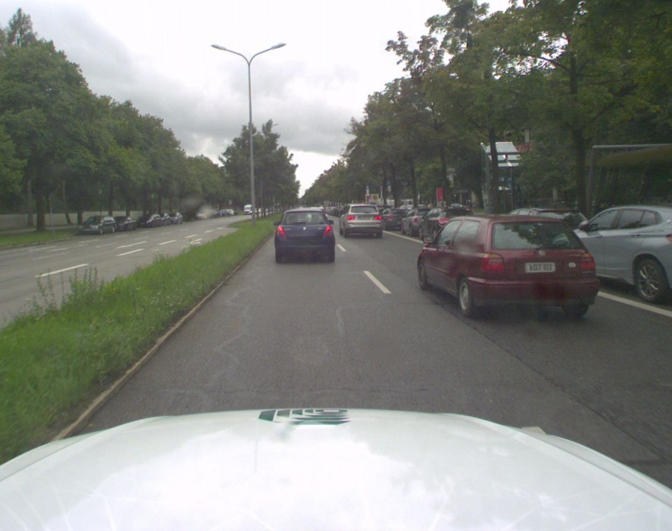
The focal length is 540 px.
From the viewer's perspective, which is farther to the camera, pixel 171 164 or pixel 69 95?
pixel 171 164

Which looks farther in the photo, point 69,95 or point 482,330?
point 69,95

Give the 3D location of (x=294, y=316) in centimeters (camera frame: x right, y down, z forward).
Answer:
(-62, 68, 764)

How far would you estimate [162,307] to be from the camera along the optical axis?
21.5ft

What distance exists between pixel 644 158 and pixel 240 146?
3500cm

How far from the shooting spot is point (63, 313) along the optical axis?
6.73 meters

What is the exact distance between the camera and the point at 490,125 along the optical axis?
70.5ft

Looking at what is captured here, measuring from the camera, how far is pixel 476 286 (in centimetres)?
709

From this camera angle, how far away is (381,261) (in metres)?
14.9

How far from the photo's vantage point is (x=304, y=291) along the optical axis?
9748 mm

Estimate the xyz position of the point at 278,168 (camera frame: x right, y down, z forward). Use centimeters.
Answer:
(-573, -931, 5152)

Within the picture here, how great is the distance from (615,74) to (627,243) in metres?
9.90

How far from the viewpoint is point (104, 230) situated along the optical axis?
41.8 m

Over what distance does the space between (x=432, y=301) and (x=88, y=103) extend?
36.4 meters

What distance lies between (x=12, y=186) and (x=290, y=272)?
27810 millimetres

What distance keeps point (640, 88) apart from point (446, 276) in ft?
27.5

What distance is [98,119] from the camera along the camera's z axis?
41996 mm

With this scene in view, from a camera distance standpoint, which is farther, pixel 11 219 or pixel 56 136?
pixel 11 219

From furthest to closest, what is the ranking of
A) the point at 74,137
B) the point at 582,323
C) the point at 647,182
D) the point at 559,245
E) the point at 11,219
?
the point at 11,219 > the point at 74,137 > the point at 647,182 > the point at 559,245 > the point at 582,323

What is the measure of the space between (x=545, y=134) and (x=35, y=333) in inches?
647

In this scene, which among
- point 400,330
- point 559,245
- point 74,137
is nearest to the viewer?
point 400,330

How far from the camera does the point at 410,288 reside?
9.96 m

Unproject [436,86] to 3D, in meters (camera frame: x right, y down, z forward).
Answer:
(3.99, -7.16, 21.63)
